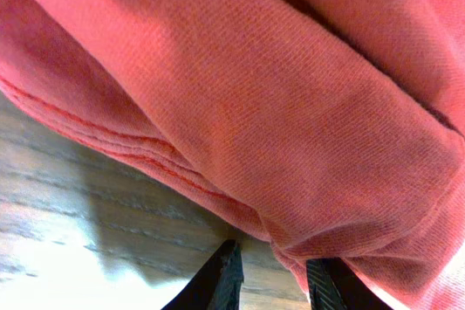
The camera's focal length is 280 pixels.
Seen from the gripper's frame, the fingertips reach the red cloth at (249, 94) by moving 0.4 centimeters left, 5.7 centimeters up and 1.1 centimeters back.
